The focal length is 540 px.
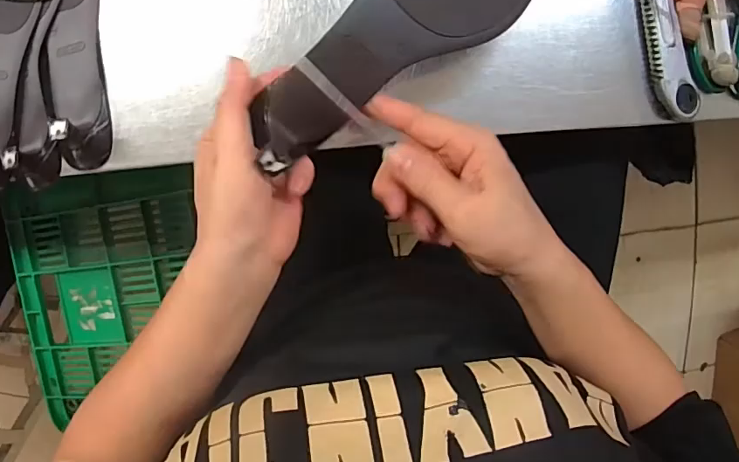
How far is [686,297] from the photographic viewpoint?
1300mm

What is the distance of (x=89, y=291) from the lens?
2.109 ft

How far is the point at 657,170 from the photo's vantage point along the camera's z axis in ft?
2.404

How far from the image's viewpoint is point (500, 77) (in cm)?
38.3

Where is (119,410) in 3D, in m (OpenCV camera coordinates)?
(-0.158, 0.123, 0.313)

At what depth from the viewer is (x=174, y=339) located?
309mm

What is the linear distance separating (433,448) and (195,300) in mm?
163

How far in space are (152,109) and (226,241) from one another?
0.514ft

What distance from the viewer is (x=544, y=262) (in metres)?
0.309

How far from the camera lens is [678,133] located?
0.712m

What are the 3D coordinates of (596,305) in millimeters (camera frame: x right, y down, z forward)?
(148, 50, 322)

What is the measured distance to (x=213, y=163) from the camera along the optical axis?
11.71 inches

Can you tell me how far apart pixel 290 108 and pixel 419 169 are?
8.5cm

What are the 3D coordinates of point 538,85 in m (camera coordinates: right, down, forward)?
(0.132, -0.105, 0.384)

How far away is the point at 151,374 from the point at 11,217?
1.578ft

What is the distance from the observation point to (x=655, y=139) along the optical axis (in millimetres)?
693
